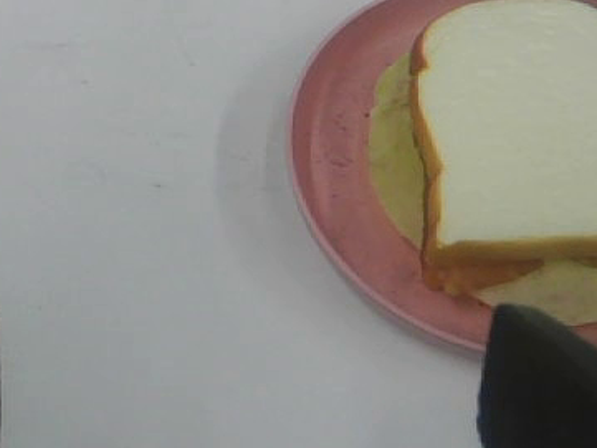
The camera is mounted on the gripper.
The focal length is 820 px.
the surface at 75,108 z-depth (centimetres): 42.6
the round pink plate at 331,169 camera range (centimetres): 39.6
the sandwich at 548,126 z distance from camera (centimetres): 35.7
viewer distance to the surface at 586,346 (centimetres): 10.6
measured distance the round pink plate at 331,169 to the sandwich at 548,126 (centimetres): 9.9
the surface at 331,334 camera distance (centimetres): 36.3
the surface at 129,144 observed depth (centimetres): 41.5
